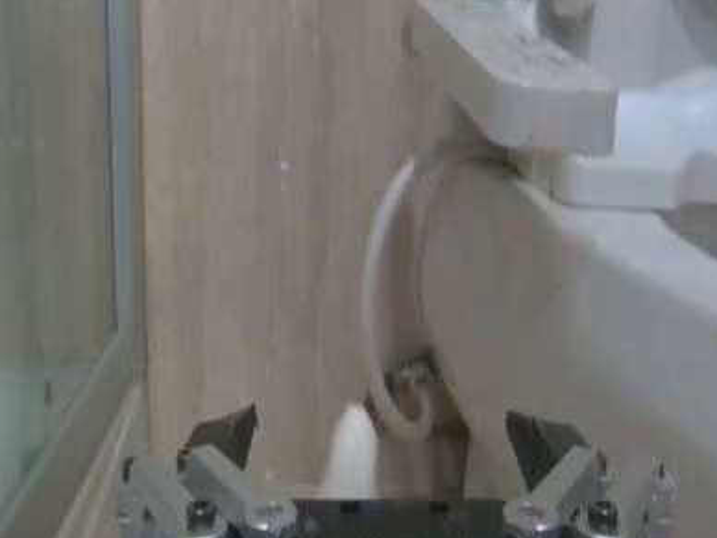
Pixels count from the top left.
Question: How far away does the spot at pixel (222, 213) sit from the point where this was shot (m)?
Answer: 0.713 m

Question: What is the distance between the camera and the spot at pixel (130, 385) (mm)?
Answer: 724 mm

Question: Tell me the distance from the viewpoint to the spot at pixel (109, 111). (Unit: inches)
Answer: 25.7 in

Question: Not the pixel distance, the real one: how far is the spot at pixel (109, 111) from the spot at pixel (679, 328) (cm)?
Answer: 58.0 cm

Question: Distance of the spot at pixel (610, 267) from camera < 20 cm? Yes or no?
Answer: no

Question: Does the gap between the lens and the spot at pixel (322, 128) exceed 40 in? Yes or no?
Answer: no

